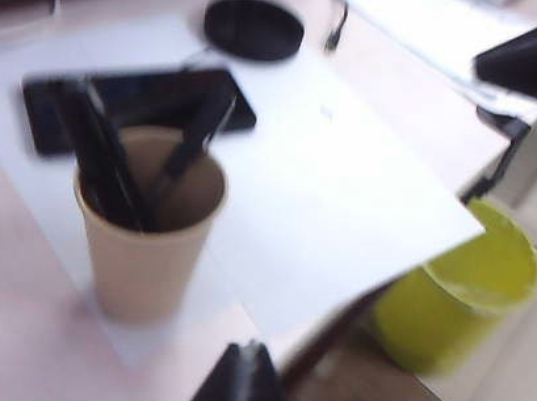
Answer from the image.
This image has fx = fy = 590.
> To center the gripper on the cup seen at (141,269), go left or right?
left
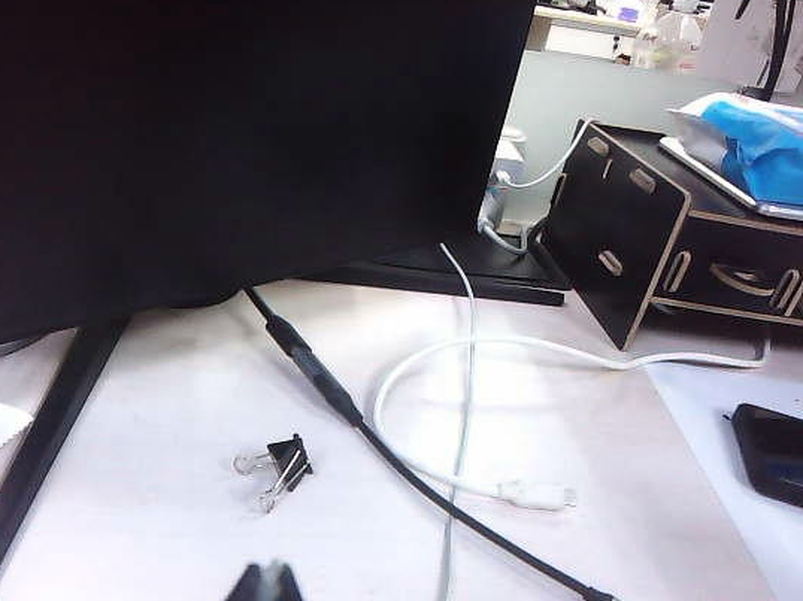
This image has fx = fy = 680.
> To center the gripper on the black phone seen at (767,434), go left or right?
right
